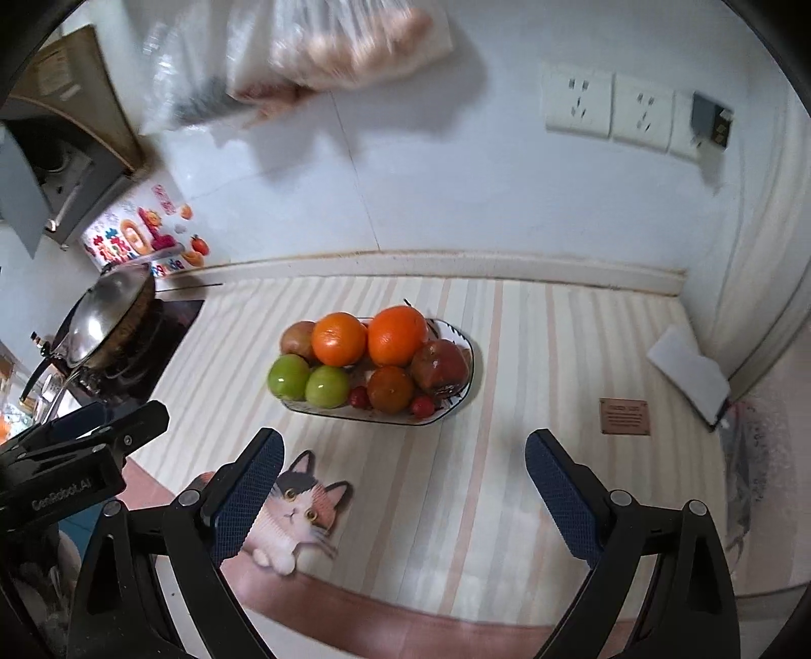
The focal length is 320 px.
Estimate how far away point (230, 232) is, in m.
0.561
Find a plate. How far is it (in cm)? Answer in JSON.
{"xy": [443, 330], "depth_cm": 42.9}
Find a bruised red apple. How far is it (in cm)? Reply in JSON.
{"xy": [440, 371], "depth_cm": 34.4}
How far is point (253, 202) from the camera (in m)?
0.487
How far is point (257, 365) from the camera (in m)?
0.492
